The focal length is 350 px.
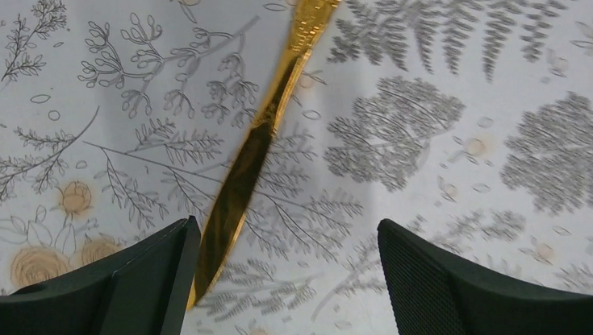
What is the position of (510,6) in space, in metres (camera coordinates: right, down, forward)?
(0.106, -0.079, 0.174)

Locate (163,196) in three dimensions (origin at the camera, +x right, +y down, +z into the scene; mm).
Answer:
(-75, 16, 194)

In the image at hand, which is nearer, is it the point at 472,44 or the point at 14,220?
the point at 472,44

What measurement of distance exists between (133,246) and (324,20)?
0.454 feet

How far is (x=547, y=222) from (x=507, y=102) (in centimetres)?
7.0

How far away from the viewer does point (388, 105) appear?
18.3 cm

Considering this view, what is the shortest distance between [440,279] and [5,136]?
0.232 metres

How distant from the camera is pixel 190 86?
0.185 metres

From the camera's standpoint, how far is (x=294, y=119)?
0.186 m

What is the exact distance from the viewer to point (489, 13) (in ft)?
0.574

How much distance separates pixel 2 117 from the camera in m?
0.191

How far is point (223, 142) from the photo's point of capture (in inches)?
7.43

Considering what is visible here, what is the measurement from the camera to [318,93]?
18.3 centimetres

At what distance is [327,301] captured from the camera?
0.200 metres

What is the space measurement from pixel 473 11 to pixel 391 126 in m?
0.068
